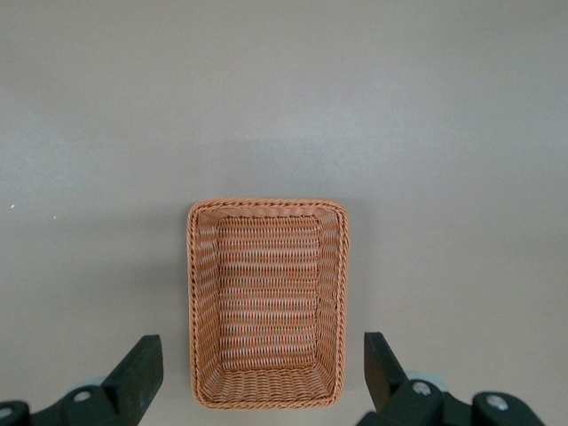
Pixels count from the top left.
Do you know how far the fingertips are from the basket located at [267, 259]?
a. 84 mm
b. 185 mm
c. 407 mm
Answer:
c
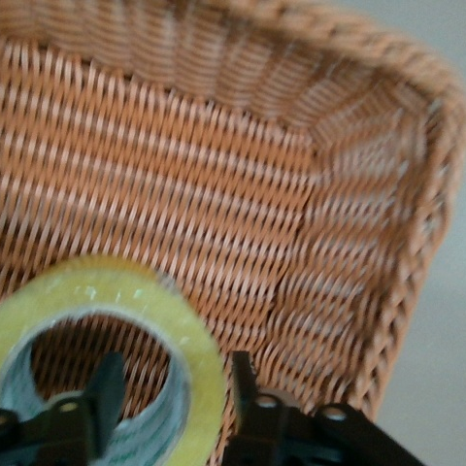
Do you know how far the fingertips are from the basket located at [264, 150]?
a. 216 mm
b. 62 mm
c. 33 mm
d. 116 mm
Answer:
d
